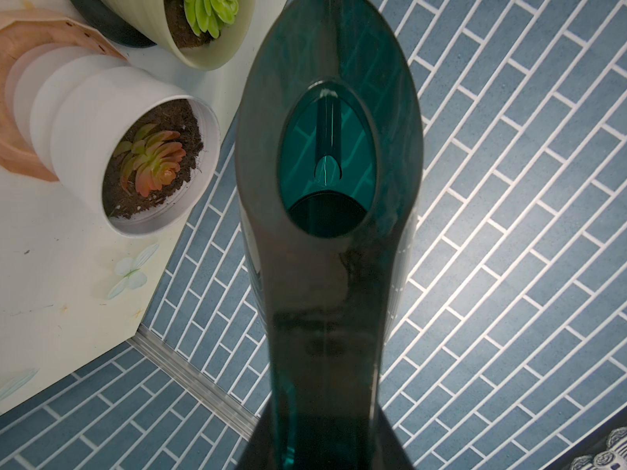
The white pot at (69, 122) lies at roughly 7 in from the camera.
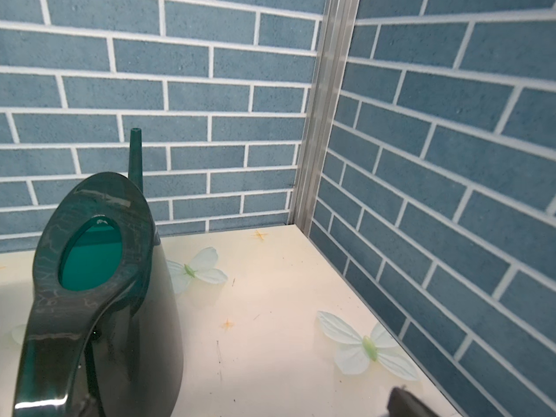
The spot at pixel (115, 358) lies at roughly 7 in from the camera.
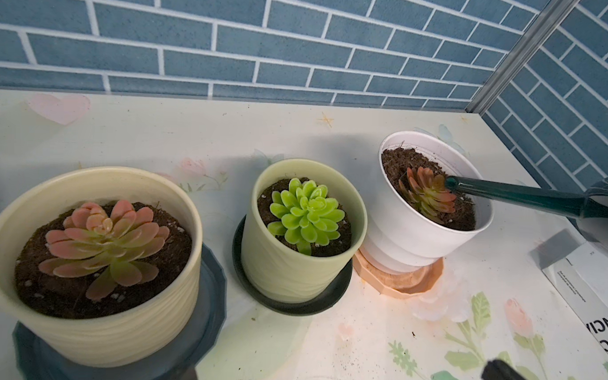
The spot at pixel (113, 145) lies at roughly 14 in from the camera.
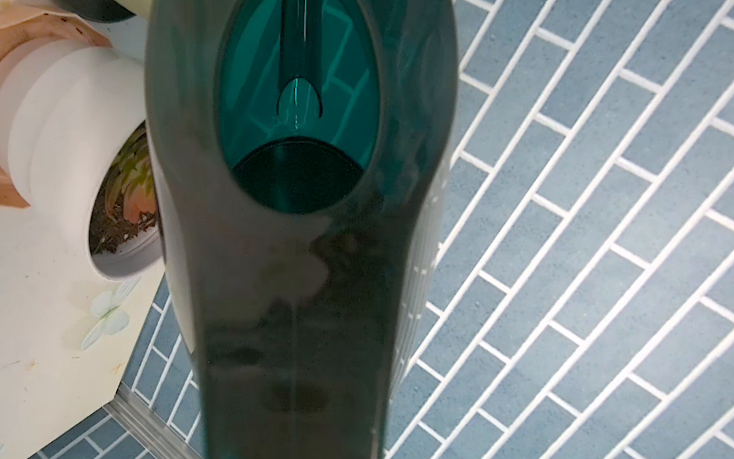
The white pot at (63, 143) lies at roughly 8 in from the camera.
